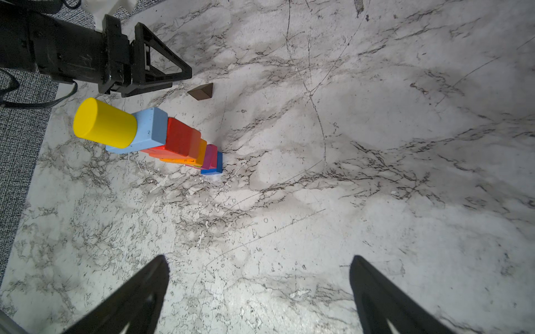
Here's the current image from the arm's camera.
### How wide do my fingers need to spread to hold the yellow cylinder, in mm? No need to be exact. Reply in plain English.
Width-wise, the yellow cylinder comes in at 28 mm.

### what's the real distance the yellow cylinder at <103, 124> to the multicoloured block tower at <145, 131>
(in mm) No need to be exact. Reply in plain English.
As the crow flies, the yellow cylinder at <103, 124> to the multicoloured block tower at <145, 131> is 28 mm.

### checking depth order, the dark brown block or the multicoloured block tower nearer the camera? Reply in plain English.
Of the multicoloured block tower and the dark brown block, the one nearer the lens is the multicoloured block tower.

